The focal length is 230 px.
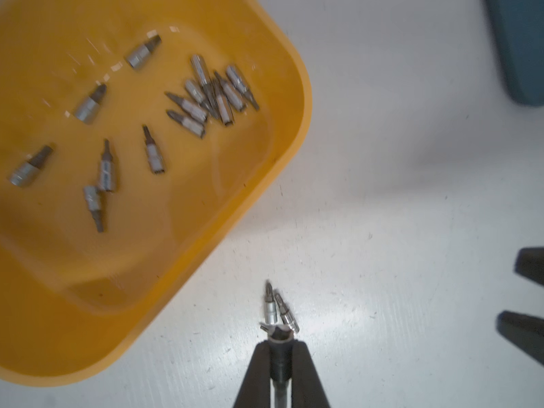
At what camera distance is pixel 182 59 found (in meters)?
0.198

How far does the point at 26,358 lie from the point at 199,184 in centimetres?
14.5

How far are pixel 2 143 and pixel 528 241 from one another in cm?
49.1

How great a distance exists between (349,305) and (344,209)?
8.7cm

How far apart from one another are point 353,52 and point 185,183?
0.203m

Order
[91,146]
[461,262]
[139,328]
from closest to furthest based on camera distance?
[139,328]
[91,146]
[461,262]

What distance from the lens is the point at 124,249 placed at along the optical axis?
0.593 ft

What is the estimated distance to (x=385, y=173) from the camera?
0.237 meters

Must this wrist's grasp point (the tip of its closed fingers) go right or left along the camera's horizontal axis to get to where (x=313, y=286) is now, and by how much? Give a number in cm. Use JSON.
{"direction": "right", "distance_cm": 4.3}

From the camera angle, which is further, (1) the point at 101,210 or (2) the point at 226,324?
(2) the point at 226,324

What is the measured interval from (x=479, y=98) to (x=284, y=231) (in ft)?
0.840

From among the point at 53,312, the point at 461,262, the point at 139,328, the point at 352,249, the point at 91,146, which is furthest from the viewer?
the point at 461,262

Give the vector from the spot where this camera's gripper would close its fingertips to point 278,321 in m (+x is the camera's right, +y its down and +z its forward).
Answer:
(0.011, 0.047, 0.113)

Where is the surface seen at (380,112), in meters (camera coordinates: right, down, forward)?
(0.109, -0.086, 0.239)

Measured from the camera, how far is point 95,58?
167mm

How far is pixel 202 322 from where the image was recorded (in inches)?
7.69

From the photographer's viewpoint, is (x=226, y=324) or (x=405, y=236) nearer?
(x=226, y=324)

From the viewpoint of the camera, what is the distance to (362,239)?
0.228 meters

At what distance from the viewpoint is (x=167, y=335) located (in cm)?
18.9

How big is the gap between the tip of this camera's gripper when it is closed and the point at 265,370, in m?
0.022

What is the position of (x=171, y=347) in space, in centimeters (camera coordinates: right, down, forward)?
(-8.7, 11.7, 18.9)

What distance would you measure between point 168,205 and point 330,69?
195 mm

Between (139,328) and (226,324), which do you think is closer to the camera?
(139,328)

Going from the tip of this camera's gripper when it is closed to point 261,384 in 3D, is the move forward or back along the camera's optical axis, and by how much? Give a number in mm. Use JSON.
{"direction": "back", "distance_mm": 28}

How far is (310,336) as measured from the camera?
214 mm

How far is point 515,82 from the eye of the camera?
0.255 meters

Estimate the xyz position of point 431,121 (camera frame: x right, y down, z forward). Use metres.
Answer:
(0.167, -0.081, 0.251)
